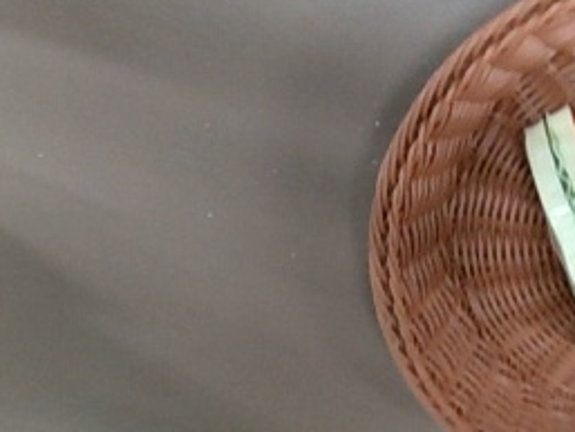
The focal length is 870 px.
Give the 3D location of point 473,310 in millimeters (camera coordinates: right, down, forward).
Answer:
(106, 53, 484)

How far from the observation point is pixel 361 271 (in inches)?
19.79

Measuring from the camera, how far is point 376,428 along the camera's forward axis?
20.97 inches

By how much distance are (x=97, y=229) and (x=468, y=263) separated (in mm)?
221

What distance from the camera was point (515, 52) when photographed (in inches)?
16.27

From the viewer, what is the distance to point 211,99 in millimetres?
492

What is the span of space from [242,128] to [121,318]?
0.146 metres

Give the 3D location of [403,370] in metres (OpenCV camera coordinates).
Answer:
(0.063, 0.083, 0.459)

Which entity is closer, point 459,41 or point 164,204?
point 459,41

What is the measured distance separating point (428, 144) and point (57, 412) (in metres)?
0.315

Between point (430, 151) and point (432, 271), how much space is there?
2.94 inches

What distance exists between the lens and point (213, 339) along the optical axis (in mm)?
539

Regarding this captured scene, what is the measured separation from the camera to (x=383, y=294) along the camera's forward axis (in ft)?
1.473

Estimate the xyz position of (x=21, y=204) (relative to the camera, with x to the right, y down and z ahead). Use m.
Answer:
(-0.156, -0.006, 0.539)

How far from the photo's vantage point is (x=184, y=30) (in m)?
0.484

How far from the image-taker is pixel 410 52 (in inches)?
18.05

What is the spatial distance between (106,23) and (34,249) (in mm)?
147

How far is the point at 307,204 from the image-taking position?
19.59 inches

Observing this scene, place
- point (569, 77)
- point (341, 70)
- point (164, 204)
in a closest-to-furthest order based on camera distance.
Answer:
1. point (569, 77)
2. point (341, 70)
3. point (164, 204)

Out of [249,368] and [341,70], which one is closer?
[341,70]

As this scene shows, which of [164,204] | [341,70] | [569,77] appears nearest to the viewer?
[569,77]

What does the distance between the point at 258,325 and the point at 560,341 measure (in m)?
0.179
